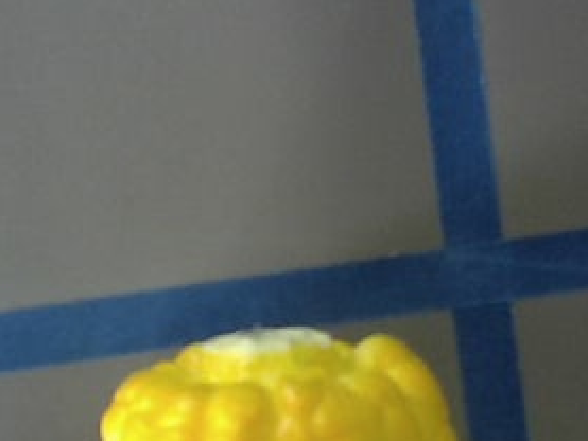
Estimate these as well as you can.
> Depth-wise, the surface at 130,204 or the surface at 279,420: which comes first?
The surface at 279,420
> Let me know the depth of the surface at 238,283. Use cm. Don't use digits.
Sixteen centimetres
> Checking: how far is the surface at 406,251 from my camera right now in cm? Don't use digits.
Sixteen centimetres
> Where along the depth axis is the surface at 582,410, counting from the camera in cm? Don't use digits.
Sixteen centimetres
> Distance from the surface at 130,204 to the surface at 406,251 in cm? Don't use digits.
Five centimetres
> Could you estimate how far the surface at 128,210 is from the camera in cm? Don't use digits.
Sixteen centimetres
